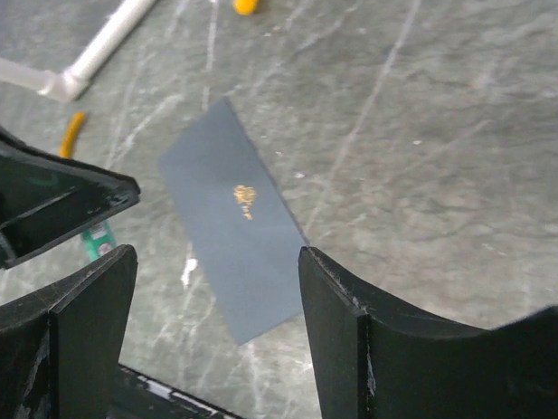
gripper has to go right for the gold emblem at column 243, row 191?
Yes
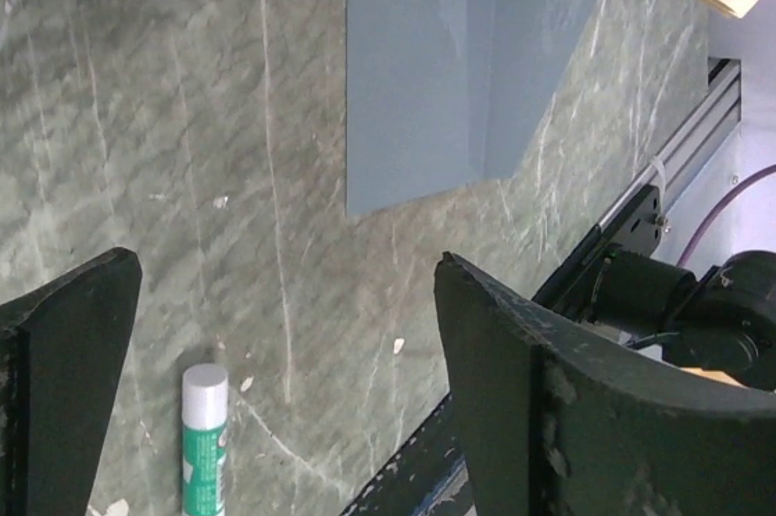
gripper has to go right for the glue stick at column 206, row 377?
No
